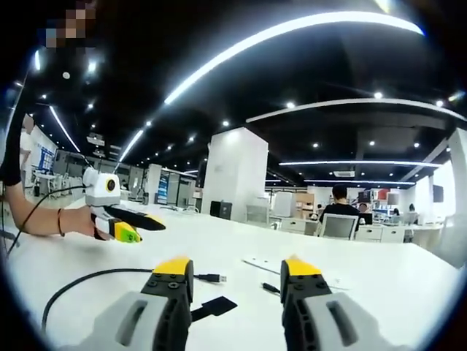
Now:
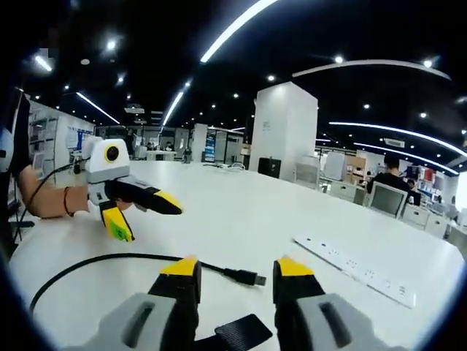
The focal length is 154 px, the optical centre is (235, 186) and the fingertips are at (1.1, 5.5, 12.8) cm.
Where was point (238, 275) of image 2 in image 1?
[207, 277]
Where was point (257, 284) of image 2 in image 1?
[221, 281]
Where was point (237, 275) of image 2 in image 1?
[207, 277]
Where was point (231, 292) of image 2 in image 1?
[206, 287]
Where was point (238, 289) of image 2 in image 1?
[210, 285]
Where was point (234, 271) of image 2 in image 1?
[204, 275]
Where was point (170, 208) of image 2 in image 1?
[157, 226]
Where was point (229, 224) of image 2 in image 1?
[194, 252]
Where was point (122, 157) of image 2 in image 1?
[116, 189]
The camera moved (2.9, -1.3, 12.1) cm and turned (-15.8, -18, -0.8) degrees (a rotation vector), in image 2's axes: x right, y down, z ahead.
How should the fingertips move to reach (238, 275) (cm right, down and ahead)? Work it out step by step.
In image 1: (207, 277)
Lens distortion: too large to triangulate
Estimated depth ≈ 16.0 cm
Right of the camera ≈ 0.3 cm
Down from the camera ≈ 10.5 cm
Offset = (right, down, depth) − fingertips = (0.3, 10.5, 16.0) − (1.1, 5.5, 12.8) = (-0.8, 5.0, 3.2) cm
Would closing now pinch that exact spot? no
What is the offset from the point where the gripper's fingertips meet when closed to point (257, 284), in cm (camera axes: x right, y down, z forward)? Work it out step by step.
In image 1: (221, 281)
Lens distortion: large, but it mostly cancels out here
With the camera's turn undone = (221, 281) rotated by (15.8, 18, 0.8) degrees = (268, 231)
Disparity in y = 231 − 284 = -53 px
Pixels from centre = 231 − 186 = 45 px
Depth = (focal length × move down − pixels from centre × move ahead) ÷ disparity = (154 × (-1.3) − 45 × 12.1) ÷ (-53) = (-200.2 − 544.5) ÷ (-53) = -744.7 ÷ (-53) = 14.1 cm
Right of the camera ≈ 2.4 cm
Down from the camera ≈ 10.7 cm
Offset = (right, down, depth) − fingertips = (2.4, 10.7, 14.1) − (1.1, 5.5, 12.8) = (1.3, 5.2, 1.3) cm
Would closing now pinch that exact spot? no
